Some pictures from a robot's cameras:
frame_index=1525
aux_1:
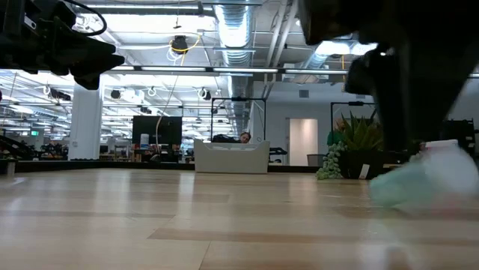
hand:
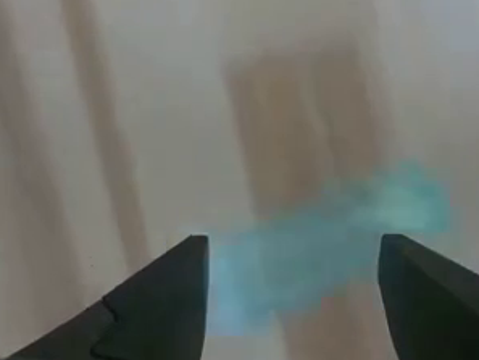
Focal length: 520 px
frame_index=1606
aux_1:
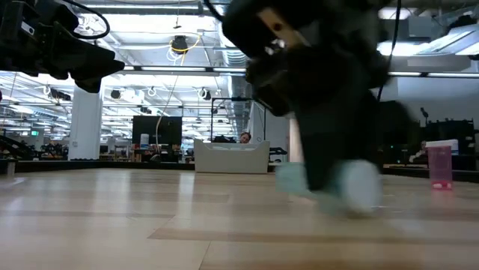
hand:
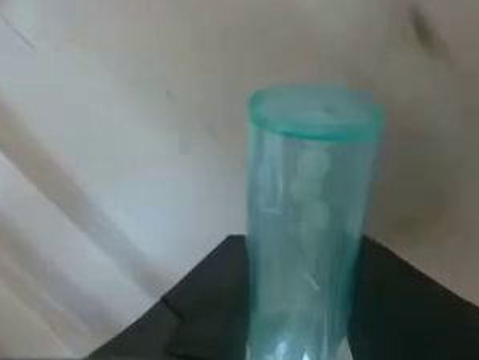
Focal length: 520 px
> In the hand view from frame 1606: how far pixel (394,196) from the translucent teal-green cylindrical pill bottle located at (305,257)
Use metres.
0.027
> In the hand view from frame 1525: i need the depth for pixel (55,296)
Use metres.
0.173
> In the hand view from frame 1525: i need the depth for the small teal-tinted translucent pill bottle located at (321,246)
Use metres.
0.156
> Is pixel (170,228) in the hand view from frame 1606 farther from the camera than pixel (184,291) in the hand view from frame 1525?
Yes
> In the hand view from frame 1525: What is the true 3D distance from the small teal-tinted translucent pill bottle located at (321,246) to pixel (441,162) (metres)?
0.042
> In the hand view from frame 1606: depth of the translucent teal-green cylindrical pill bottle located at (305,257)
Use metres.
0.094
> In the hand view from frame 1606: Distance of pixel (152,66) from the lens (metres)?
0.117
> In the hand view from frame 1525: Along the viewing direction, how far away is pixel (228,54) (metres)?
0.148
